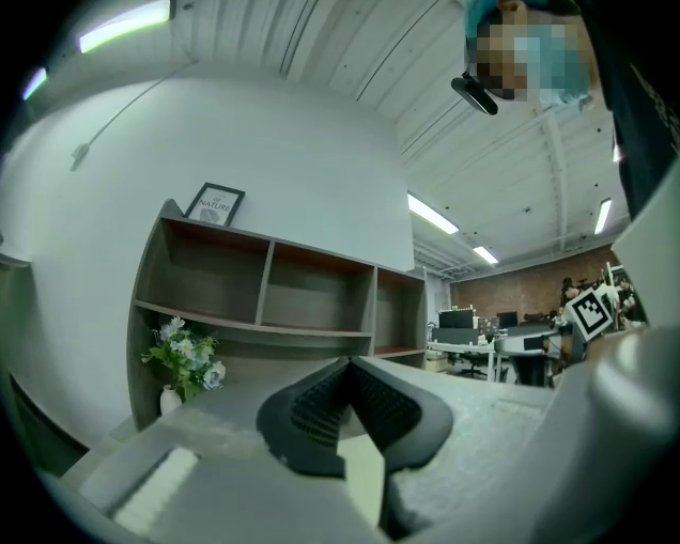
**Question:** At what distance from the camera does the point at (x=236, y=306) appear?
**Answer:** Seen from the camera, the point at (x=236, y=306) lies at a depth of 16.4 in.

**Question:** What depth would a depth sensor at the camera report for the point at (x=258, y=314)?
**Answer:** The point at (x=258, y=314) appears at a camera distance of 12.9 in.

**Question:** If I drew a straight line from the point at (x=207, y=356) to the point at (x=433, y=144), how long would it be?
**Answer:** In the real scene, the point at (x=207, y=356) and the point at (x=433, y=144) are separated by 90.7 in, point to point.

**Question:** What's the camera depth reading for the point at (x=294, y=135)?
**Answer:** From where the picture was taken, the point at (x=294, y=135) is about 26.0 in away.

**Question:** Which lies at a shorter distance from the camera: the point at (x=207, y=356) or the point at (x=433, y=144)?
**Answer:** Weighing the point at (x=207, y=356) against the point at (x=433, y=144) for camera distance, the nearer is the point at (x=207, y=356).

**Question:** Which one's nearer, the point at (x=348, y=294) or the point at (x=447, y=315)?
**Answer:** Depth-wise, of the point at (x=348, y=294) and the point at (x=447, y=315), the nearer is the point at (x=348, y=294).

